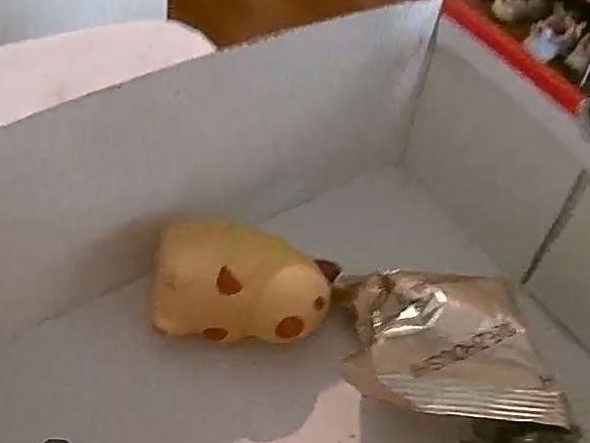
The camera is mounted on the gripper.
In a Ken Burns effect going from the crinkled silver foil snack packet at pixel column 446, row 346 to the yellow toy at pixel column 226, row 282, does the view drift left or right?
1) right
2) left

2

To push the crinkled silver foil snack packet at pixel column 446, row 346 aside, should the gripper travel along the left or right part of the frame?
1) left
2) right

2

